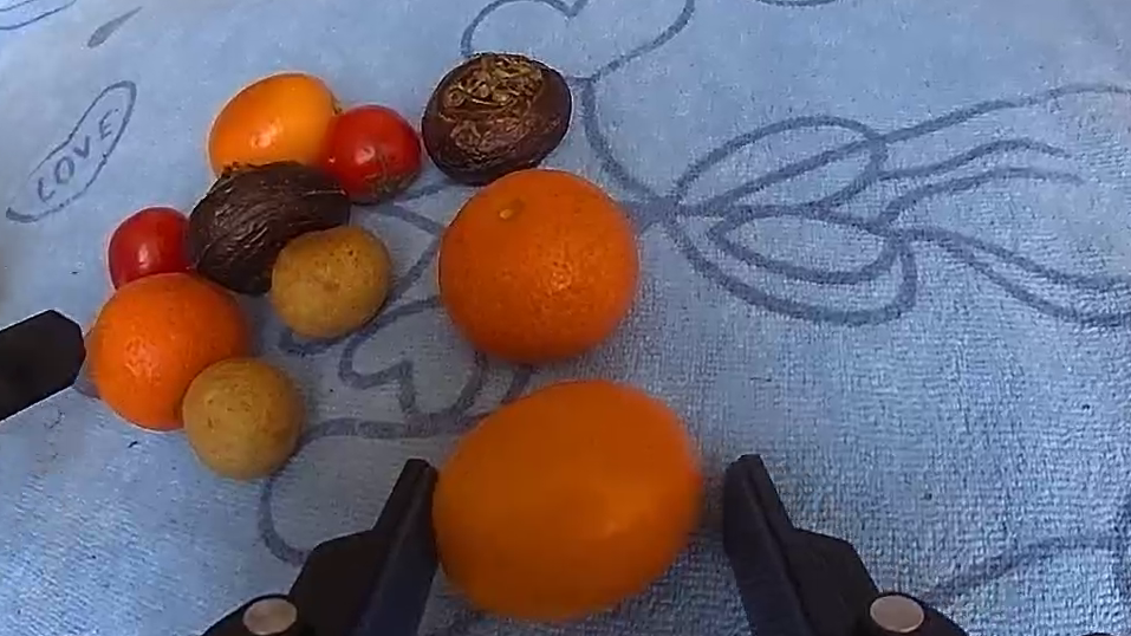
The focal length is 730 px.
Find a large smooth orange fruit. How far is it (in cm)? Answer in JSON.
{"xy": [566, 499], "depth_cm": 10.2}
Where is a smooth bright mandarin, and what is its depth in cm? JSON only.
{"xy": [160, 328], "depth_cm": 13.8}
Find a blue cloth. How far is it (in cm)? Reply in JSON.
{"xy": [1065, 253], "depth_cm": 14.1}
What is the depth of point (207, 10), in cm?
30.3
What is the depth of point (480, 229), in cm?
14.0
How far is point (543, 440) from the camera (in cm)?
10.8
